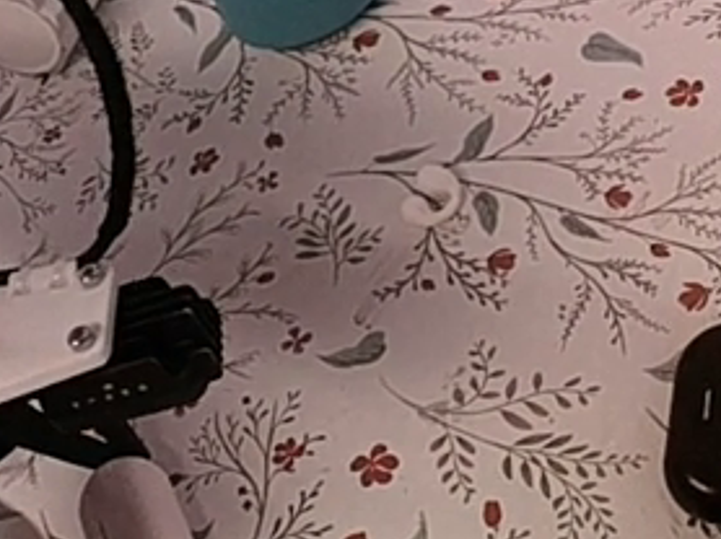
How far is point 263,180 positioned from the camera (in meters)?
0.419

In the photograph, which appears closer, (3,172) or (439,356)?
(439,356)

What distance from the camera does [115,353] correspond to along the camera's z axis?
230 millimetres

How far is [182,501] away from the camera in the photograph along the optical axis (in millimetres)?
335

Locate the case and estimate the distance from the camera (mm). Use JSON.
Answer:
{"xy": [138, 535], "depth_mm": 306}

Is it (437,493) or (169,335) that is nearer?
(169,335)

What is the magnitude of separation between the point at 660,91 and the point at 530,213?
0.081 m

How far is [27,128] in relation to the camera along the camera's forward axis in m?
0.523

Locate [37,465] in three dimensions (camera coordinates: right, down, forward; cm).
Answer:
(-14.2, 8.9, 36.9)

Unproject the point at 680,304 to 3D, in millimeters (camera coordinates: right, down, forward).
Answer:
(115, 14, 305)

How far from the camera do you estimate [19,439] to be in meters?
0.263

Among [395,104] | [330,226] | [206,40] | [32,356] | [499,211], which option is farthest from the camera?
[206,40]

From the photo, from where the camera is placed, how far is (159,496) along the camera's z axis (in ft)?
1.045

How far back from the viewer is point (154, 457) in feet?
1.152

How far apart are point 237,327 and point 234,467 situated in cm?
6.5

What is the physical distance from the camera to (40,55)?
0.533m

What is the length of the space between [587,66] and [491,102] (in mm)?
47

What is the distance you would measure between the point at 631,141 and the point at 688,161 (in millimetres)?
27
